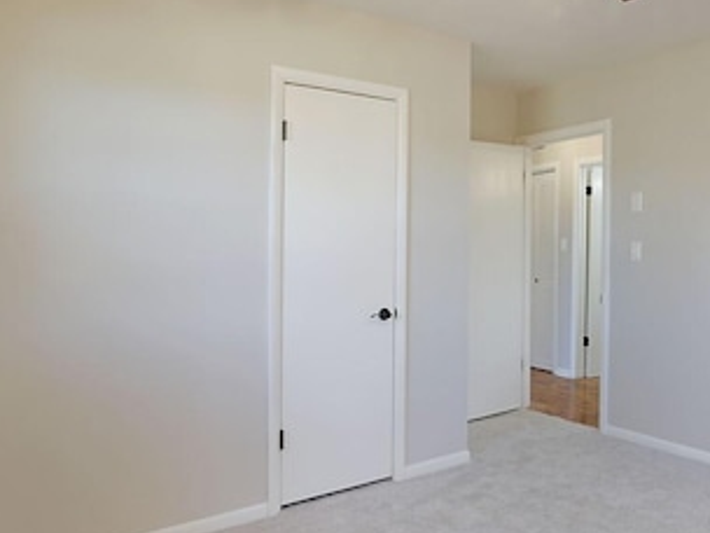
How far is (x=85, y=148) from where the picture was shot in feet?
8.87

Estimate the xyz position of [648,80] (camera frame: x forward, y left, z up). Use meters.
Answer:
(3.63, -1.83, 1.16)

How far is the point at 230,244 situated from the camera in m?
2.97

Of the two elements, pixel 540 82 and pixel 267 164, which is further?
pixel 540 82

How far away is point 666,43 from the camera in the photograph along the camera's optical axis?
3.38 m

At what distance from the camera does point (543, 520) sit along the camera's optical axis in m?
2.75

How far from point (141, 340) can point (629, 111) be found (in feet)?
9.99

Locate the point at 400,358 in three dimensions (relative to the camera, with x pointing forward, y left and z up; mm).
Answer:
(3380, -269, -490)

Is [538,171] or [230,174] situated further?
[538,171]

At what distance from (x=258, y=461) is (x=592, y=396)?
10.1 ft

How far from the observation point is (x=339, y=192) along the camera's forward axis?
320cm

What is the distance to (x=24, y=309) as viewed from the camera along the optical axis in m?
2.64

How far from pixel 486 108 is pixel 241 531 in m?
3.24

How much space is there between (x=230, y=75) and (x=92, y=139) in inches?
24.4

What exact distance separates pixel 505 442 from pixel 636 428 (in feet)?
2.74

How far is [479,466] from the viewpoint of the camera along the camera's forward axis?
11.5ft

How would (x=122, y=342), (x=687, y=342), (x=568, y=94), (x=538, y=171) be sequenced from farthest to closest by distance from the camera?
1. (x=538, y=171)
2. (x=568, y=94)
3. (x=687, y=342)
4. (x=122, y=342)

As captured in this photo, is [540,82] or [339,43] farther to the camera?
[540,82]

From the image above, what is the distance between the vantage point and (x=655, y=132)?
11.8 ft

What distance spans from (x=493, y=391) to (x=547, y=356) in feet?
5.47

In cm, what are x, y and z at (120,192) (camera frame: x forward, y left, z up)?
(276, 89, 29)

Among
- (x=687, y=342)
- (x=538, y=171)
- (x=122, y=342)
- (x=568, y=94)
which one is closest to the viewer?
(x=122, y=342)

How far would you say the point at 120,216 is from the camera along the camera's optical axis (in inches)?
109
